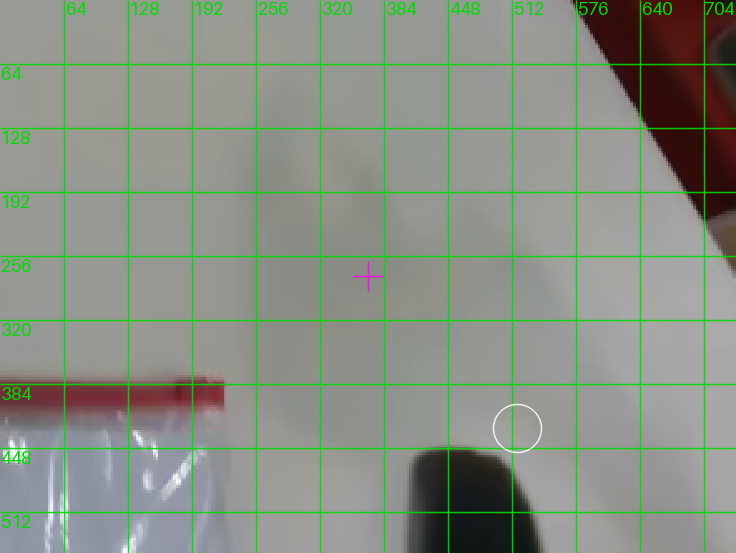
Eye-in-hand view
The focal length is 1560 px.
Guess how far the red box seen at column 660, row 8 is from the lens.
Roughly 202.3 centimeters from the viewpoint.
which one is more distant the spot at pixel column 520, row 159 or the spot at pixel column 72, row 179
It would be the spot at pixel column 520, row 159.
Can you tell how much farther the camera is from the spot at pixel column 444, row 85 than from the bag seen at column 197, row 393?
Around 21.7 centimeters, I think.
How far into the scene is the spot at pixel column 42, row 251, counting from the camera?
The spot at pixel column 42, row 251 sits about 52.2 centimeters away.
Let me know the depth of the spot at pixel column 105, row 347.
It's about 53.1 centimeters away.
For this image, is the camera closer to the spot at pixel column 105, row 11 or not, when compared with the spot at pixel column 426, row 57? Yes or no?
Yes
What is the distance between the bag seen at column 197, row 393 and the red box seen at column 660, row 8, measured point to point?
Estimated: 157.7 centimeters.
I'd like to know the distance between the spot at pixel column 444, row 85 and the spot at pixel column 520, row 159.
About 6.4 centimeters.
